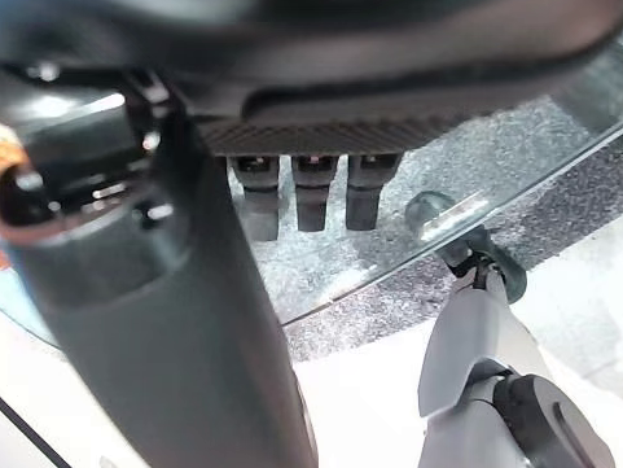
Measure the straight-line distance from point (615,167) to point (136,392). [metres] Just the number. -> 0.74
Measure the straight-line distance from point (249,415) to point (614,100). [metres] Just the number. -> 0.18
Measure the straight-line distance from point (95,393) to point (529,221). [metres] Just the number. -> 0.73
